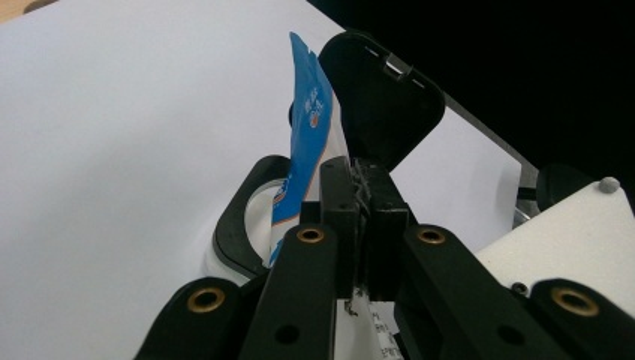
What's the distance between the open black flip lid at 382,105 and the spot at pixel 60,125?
The distance separating the open black flip lid at 382,105 and the spot at pixel 60,125 is roughly 9.3 inches.
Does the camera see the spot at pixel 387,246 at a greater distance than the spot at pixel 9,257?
no
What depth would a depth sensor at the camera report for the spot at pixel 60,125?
As far as I can tell, the spot at pixel 60,125 is 9.5 inches from the camera.
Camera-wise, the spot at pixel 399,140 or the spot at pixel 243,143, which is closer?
The nearer to the camera, of the spot at pixel 399,140 and the spot at pixel 243,143, is the spot at pixel 399,140.
